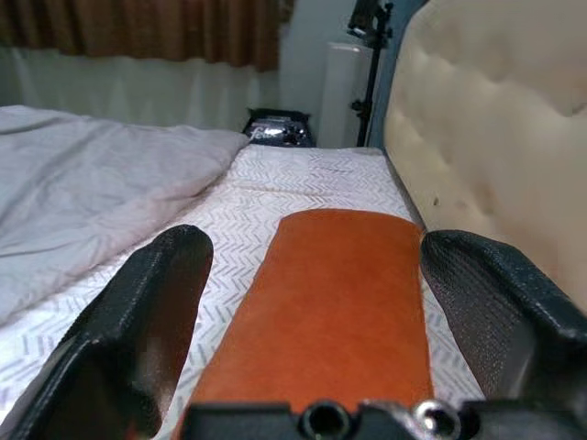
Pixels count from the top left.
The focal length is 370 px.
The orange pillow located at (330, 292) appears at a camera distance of 428 mm.
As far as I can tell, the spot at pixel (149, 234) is 696 mm from the camera.
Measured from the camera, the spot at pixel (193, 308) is 90 mm away.
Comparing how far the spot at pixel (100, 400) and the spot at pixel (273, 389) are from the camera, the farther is the spot at pixel (273, 389).
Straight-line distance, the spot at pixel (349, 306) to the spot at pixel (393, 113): 730 mm.
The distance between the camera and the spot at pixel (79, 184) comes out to 816 mm.
